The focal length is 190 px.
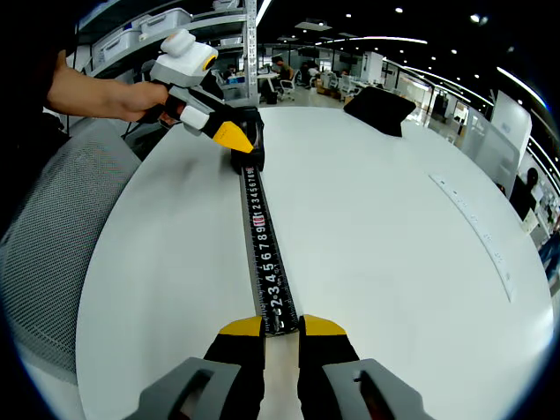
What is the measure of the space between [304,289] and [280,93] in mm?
4990

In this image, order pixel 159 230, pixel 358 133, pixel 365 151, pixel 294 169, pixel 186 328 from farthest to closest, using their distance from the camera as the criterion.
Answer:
pixel 358 133
pixel 365 151
pixel 294 169
pixel 159 230
pixel 186 328

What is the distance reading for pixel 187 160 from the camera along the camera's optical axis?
32.7 cm

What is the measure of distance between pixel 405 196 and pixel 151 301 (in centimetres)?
34.8

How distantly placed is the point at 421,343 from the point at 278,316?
0.133 meters

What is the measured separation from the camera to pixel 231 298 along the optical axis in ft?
0.456

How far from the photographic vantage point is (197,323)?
12.1 cm

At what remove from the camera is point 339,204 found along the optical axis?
222 mm

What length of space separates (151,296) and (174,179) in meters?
0.203

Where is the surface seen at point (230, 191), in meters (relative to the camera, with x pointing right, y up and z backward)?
(-0.066, 0.025, -0.244)

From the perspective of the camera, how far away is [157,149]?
0.395 m

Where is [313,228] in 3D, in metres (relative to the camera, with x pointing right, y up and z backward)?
(0.035, -0.020, -0.194)

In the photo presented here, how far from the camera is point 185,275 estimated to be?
0.153 metres

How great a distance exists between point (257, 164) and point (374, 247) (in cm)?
19.2

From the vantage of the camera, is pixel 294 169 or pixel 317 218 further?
pixel 294 169

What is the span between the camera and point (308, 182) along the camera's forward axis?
25.6 centimetres

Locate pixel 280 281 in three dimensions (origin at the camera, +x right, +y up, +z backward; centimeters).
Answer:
(0.1, -5.2, -13.0)

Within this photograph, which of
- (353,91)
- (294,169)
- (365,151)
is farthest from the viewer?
(353,91)

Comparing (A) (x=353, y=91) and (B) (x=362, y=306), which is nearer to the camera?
(B) (x=362, y=306)

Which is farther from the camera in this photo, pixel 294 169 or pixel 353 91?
pixel 353 91

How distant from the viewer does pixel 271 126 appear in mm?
444

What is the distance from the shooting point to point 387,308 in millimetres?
124

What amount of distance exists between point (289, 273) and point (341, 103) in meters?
4.723
